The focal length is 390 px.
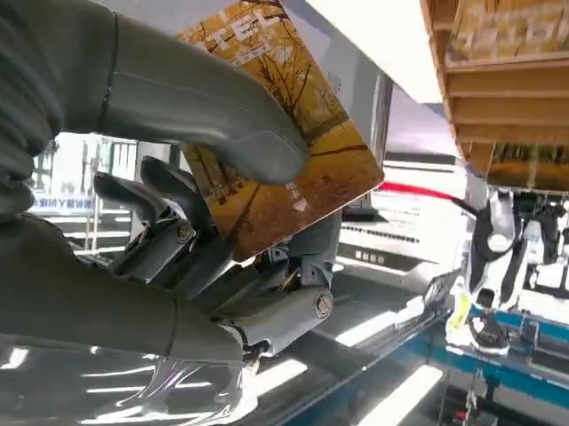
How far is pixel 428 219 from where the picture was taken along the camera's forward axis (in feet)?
24.57

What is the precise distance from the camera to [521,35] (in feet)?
0.50

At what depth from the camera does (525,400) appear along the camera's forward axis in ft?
12.57

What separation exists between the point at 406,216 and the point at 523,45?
796.2 centimetres

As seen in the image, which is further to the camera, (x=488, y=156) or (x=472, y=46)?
(x=488, y=156)

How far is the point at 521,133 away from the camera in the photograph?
254 millimetres

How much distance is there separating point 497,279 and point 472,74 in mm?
1850

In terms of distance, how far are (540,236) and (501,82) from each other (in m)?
4.31

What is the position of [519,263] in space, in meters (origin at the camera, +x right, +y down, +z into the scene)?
(1.180, 0.252, 1.874)

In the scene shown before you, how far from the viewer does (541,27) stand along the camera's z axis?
0.15m

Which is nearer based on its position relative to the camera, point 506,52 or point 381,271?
point 506,52

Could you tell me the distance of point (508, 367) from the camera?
12.982 ft

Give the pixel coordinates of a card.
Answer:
(326, 167)

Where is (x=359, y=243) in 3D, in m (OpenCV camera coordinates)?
(1.638, 0.669, 8.317)

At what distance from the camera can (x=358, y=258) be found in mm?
8326

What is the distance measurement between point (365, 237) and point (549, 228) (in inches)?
182.30

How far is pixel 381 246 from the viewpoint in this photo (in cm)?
803.0

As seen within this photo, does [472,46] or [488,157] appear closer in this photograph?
[472,46]
